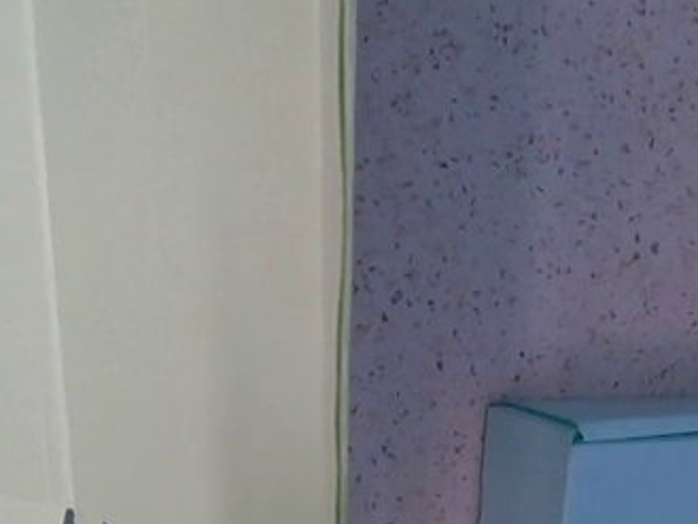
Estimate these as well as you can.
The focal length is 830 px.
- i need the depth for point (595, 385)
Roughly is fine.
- Close to 30 cm.
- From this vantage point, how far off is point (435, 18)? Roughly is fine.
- 27 cm from the camera.
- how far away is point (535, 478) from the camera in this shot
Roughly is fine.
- Looks like 26 cm.
